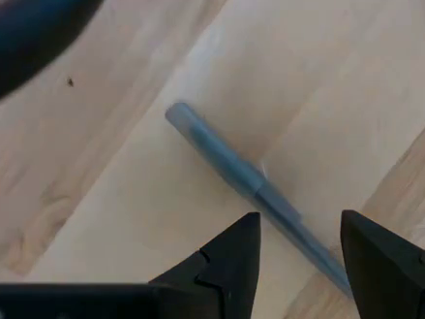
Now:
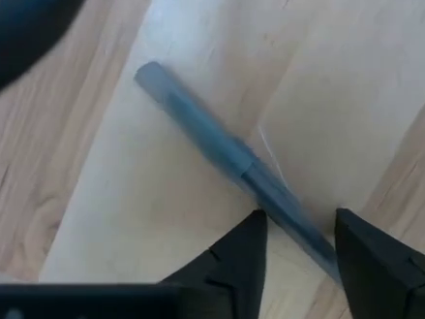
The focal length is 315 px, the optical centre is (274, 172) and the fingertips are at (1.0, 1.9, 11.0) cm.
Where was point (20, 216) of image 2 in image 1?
[28, 210]
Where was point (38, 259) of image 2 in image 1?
[35, 253]
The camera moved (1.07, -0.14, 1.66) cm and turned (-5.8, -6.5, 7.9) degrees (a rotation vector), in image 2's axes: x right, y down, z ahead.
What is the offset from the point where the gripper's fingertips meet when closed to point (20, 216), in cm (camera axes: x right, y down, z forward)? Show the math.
In image 1: (28, 210)
Lens distortion: small
With the camera's turn undone = (28, 210) rotated by (5.8, 6.5, -7.9) degrees = (88, 205)
Shift in x = 88 − 20 = 68 px
Pixels from centre = 88 − 274 = -186 px
Depth = (focal length × move right − pixels from centre × move ahead) / shift = (315 × 1.07 − (-186) × 1.66) / 68 = (337.05 − (-308.76)) / 68 = 645.81 / 68 = 9.5 cm
Right of the camera ≈ -7.8 cm
Down from the camera ≈ 1.4 cm
From the fingertips = (right, down, depth) − fingertips = (-7.8, 1.4, 9.5) − (1.0, 1.9, 11.0) = (-8.8, -0.5, -1.5) cm
Between the fingers? no
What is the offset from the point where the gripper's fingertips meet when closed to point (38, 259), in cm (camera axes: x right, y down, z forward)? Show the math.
In image 1: (35, 253)
Lens distortion: small
With the camera's turn undone = (35, 253) rotated by (5.8, 6.5, -7.9) degrees = (101, 242)
Shift in x = 101 − 38 = 63 px
Pixels from centre = 101 − 274 = -173 px
Depth = (focal length × move right − pixels from centre × move ahead) / shift = (315 × 1.07 − (-173) × 1.66) / 63 = (337.05 − (-287.18)) / 63 = 624.23 / 63 = 9.9 cm
Right of the camera = (x − centre x) × depth / focal length = (38 − 274) × 9.9 / 315 = -7.4 cm
Down from the camera = (y − centre y) × depth / focal length = (259 − 172) × 9.9 / 315 = 2.7 cm
From the fingertips = (right, down, depth) − fingertips = (-7.4, 2.7, 9.9) − (1.0, 1.9, 11.0) = (-8.4, 0.8, -1.1) cm
Between the fingers? no
